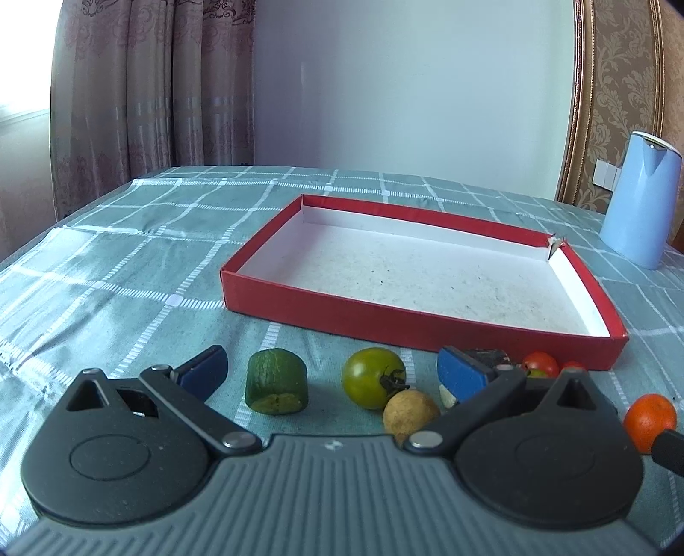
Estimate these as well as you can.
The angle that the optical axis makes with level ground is 32°.
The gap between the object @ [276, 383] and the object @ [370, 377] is 0.7 inches.
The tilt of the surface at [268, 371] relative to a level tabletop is 10°.
